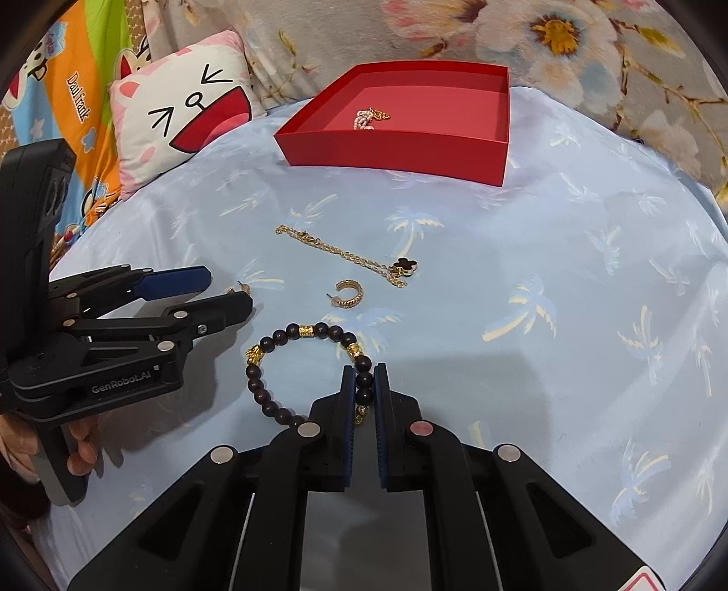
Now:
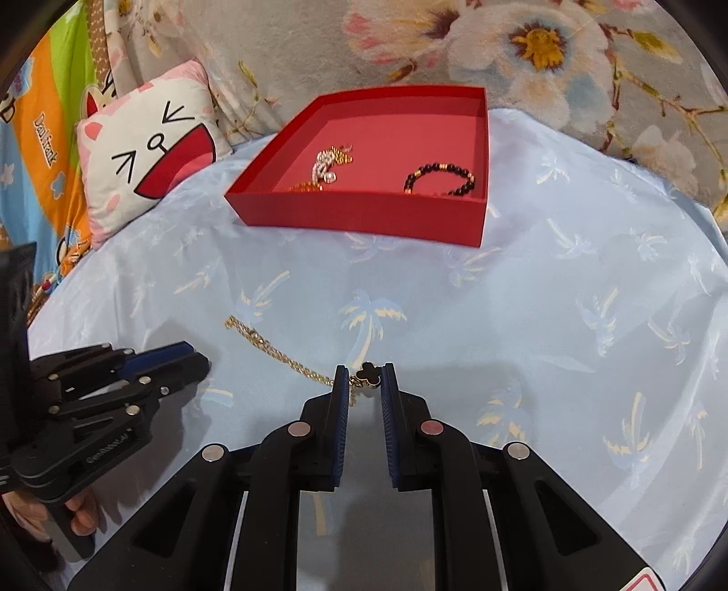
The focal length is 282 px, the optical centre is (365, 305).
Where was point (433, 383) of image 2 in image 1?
[469, 270]
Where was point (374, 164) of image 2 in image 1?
[409, 122]
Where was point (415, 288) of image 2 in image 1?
[449, 207]
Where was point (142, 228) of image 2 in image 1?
[178, 176]
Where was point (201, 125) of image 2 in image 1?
[239, 88]
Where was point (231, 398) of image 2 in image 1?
[281, 284]
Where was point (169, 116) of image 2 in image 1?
[208, 78]
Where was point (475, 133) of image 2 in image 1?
[498, 105]
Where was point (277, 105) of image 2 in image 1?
[315, 73]
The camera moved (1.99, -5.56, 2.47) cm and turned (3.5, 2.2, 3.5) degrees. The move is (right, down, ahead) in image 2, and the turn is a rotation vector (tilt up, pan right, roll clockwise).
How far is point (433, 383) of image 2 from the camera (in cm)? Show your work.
Match in image 1: (469, 270)
Lens distortion: small
Corrected for the turn = (469, 270) rotated by (-3.5, -2.2, -3.5) degrees = (455, 282)
Parallax in y = 282 − 383 = -101 px
Pixels from centre = 282 − 305 = -23 px
Depth = (focal length × move down − pixels from centre × move ahead) ÷ parallax = (282 × (-5.56) − (-23) × 2.47) ÷ (-101) = (-1567.92 − (-56.81)) ÷ (-101) = -1511.11 ÷ (-101) = 15.0 cm
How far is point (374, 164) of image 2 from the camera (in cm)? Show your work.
Match in image 1: (409, 122)
Lens distortion: too large to triangulate
Depth ≈ 28.3 cm
